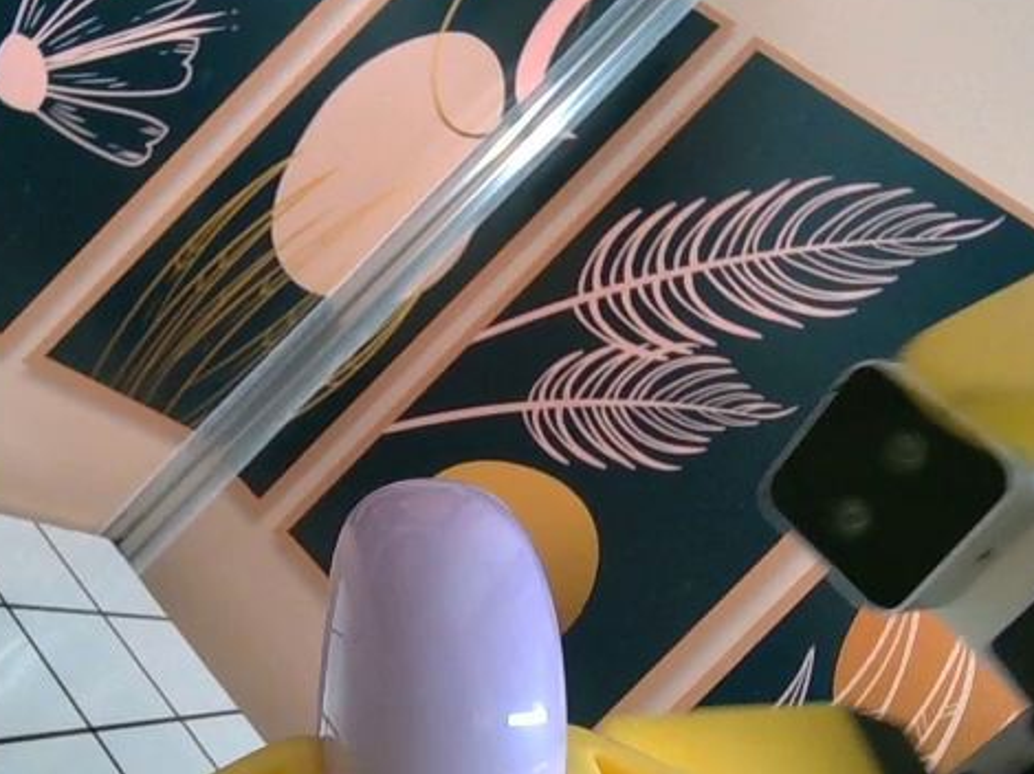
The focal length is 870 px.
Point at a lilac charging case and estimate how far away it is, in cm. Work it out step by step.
Location: (443, 724)
Endpoints: (322, 732), (566, 732)
Size in pixels = 566 - 322 = 244 px
Physical size ~ 2.1 cm
Depth = focal length * physical size / size in pixels = 870 * 2.1 / 244 = 7.5 cm
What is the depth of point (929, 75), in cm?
73.4
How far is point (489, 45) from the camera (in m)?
0.706
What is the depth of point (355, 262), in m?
0.792
